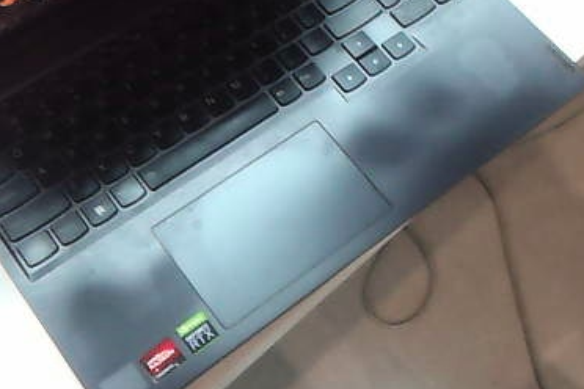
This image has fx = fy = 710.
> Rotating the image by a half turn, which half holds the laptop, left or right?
Right
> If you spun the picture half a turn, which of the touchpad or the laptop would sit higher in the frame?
The touchpad
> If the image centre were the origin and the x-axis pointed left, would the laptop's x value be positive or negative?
Positive
